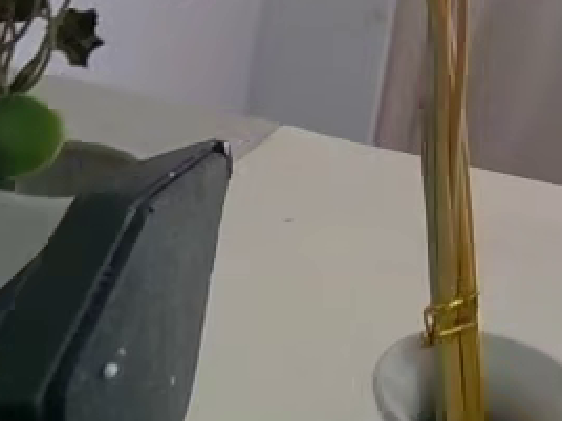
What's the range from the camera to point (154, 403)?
Around 8.1 cm.
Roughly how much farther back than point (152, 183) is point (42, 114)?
That's about 16.4 cm.
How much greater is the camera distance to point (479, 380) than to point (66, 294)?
Close to 11.1 cm.
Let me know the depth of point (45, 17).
About 23.4 cm.
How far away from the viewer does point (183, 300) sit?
It's roughly 9.0 cm from the lens.
